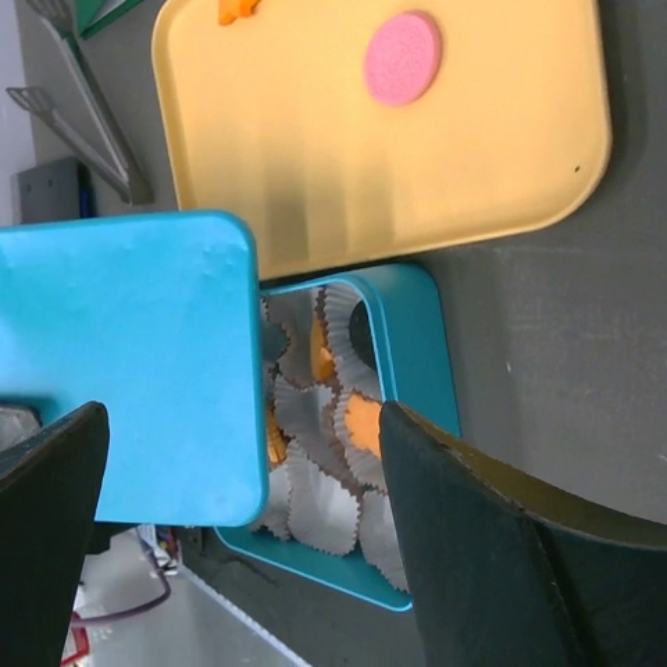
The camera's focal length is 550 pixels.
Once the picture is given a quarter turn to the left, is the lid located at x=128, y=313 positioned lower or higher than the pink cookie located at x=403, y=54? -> lower
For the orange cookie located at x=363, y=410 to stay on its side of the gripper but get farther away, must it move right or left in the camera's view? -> right
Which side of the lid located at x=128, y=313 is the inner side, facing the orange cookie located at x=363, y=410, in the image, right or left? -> right
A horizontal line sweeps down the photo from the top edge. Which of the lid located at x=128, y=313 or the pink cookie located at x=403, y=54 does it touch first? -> the pink cookie
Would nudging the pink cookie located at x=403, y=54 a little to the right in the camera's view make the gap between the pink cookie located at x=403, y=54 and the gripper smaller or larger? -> larger
